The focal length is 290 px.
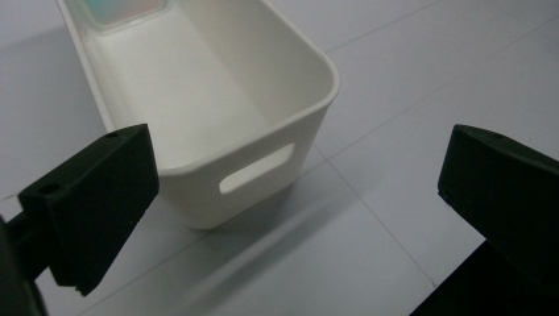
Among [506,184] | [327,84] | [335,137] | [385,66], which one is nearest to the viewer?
[506,184]

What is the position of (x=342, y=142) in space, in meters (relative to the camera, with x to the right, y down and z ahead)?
(0.049, -0.012, 0.225)

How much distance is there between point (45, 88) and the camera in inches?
9.10

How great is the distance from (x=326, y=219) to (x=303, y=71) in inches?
3.91

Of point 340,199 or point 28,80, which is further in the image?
point 28,80

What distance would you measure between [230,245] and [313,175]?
76mm

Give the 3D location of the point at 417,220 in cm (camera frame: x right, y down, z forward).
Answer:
(9.6, 4.3, 19.8)

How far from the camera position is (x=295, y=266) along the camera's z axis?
178mm

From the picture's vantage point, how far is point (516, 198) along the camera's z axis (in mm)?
68

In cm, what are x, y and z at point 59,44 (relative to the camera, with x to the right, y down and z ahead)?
(-19.9, -10.4, 25.7)

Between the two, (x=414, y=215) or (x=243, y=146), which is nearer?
(x=243, y=146)

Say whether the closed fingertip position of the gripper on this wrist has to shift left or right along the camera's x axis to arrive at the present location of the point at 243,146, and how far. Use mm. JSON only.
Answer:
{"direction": "left", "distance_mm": 18}

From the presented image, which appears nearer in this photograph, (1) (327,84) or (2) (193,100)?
(1) (327,84)

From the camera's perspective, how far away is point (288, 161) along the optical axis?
15.5 cm

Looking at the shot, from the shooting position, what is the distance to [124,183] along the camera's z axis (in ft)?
0.24

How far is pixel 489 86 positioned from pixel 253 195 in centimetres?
25.3

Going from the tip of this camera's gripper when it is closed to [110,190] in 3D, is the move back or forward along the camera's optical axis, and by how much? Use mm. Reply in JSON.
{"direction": "back", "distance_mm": 40}

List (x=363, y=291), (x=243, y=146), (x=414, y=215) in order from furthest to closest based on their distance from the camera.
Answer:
(x=414, y=215), (x=363, y=291), (x=243, y=146)

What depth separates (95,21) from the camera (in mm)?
259

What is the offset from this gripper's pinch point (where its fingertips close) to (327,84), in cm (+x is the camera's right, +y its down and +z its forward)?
(1.8, -3.0, 2.6)

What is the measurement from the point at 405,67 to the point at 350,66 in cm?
5.5

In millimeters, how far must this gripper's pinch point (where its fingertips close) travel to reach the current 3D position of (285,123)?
11

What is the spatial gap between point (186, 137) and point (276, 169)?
9.5 cm

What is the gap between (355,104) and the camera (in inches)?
9.67

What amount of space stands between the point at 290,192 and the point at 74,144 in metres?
0.16

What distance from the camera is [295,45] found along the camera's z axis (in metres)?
0.15

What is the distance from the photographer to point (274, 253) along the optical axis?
0.18 metres
